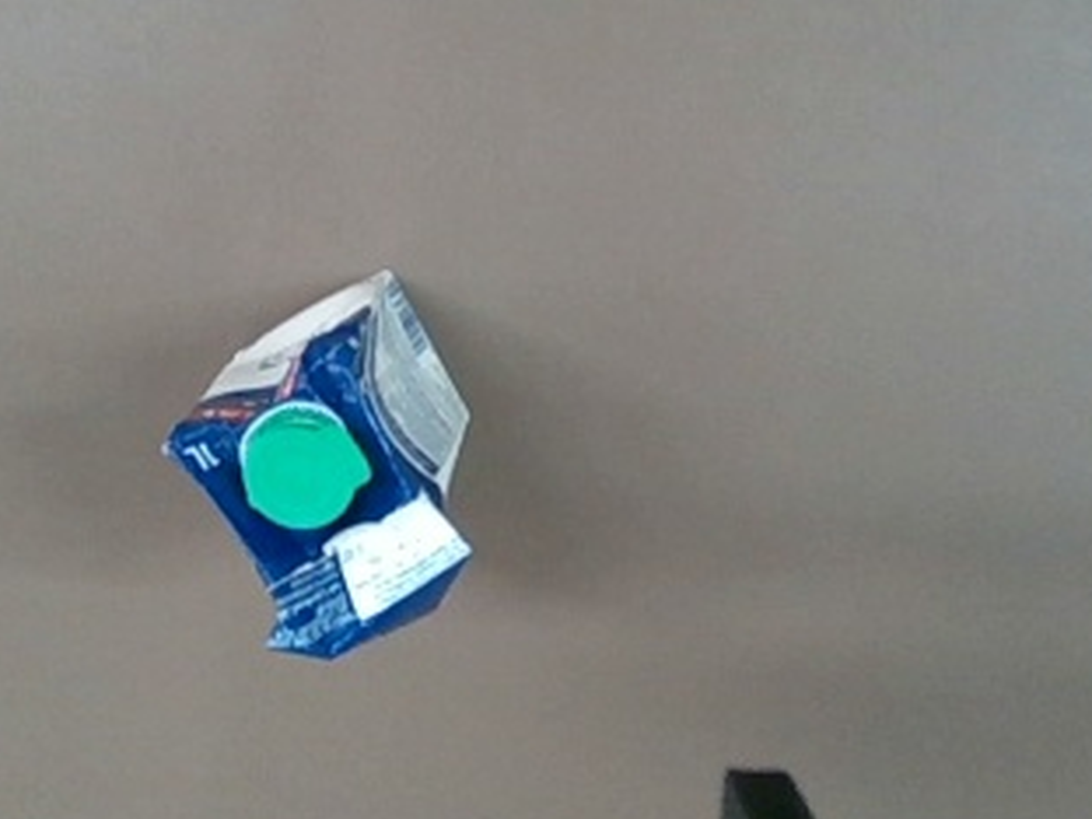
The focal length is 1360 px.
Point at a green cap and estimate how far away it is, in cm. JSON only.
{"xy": [302, 463], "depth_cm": 36.7}
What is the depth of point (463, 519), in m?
0.570
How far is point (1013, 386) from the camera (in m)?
0.557
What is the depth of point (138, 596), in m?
0.577
